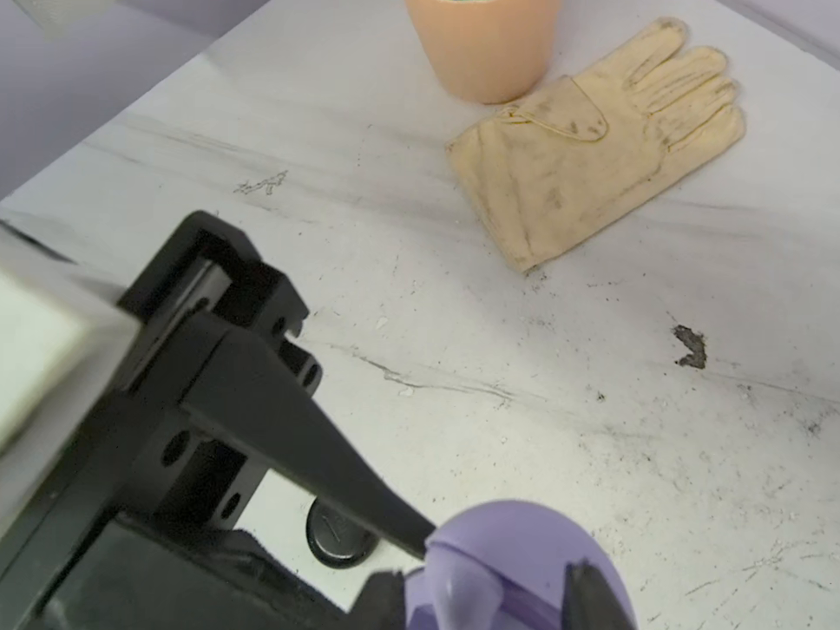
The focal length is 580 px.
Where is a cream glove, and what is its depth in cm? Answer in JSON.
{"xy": [593, 147], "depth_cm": 48.4}
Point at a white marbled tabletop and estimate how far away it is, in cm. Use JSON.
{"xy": [827, 481], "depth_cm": 36.9}
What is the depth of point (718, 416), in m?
0.392
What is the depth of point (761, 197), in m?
0.457
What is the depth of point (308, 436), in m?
0.129
